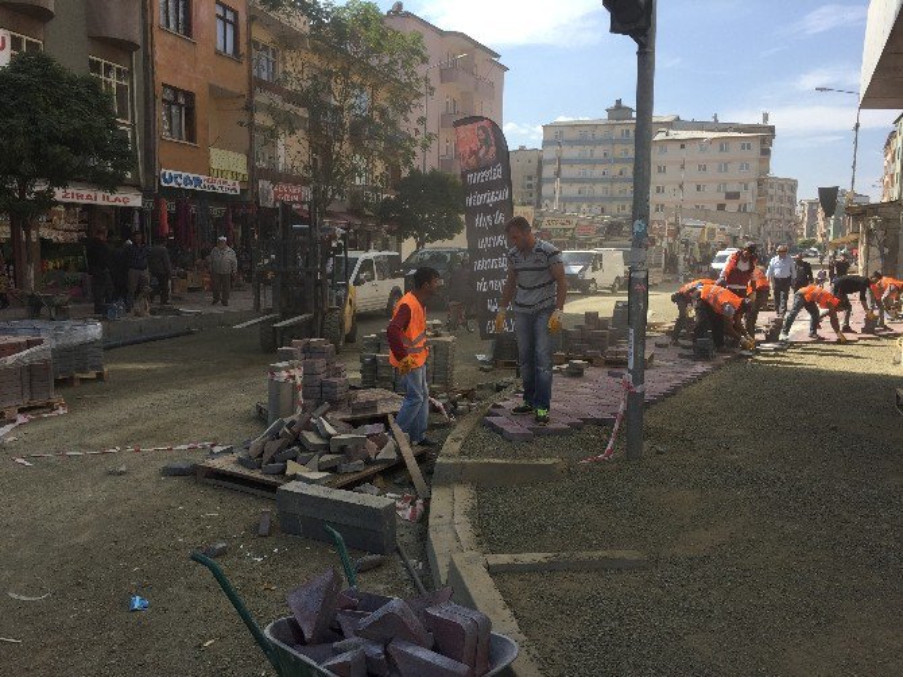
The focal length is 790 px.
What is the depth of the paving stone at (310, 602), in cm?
267.0
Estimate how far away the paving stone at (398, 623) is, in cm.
247.1
